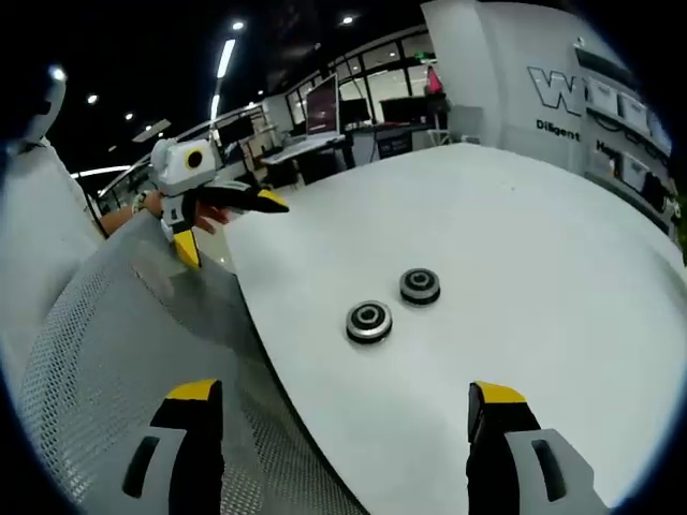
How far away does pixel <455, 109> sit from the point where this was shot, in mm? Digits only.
1610

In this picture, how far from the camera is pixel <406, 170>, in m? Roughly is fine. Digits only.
0.63

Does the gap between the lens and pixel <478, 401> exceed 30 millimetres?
yes

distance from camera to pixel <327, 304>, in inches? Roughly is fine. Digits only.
10

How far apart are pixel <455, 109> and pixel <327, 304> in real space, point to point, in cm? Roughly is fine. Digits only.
238

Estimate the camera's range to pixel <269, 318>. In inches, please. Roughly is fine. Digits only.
10

